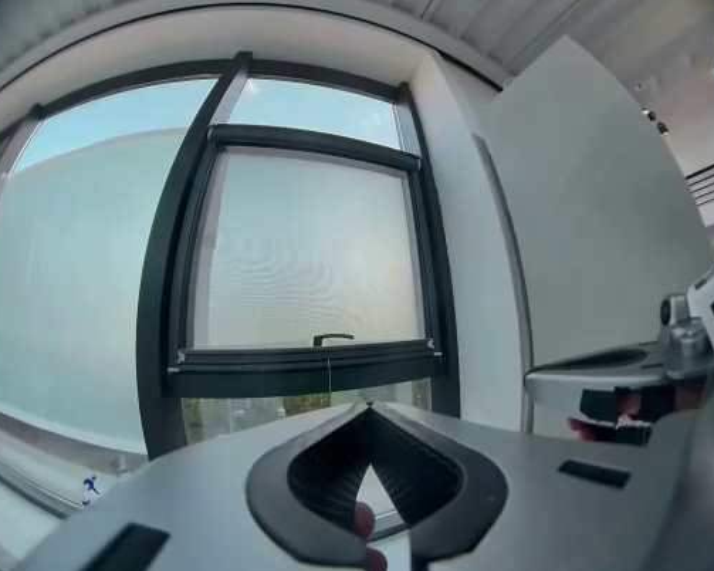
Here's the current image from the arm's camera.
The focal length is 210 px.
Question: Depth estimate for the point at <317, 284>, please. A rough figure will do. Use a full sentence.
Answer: The range from the camera to the point at <317, 284> is 0.70 metres.

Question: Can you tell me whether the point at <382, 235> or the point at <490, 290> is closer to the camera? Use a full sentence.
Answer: In this photo, of the point at <382, 235> and the point at <490, 290>, the one closer to the camera is the point at <490, 290>.

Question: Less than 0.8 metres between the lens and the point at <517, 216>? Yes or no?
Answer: Yes

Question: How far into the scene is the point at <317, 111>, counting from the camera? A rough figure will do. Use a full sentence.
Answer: The point at <317, 111> appears at a camera distance of 0.90 metres.

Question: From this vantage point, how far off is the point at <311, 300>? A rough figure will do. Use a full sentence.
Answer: The distance from the camera to the point at <311, 300> is 0.68 metres.

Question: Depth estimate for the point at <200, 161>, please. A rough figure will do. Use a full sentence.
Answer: The z-distance from the camera to the point at <200, 161> is 0.59 metres.

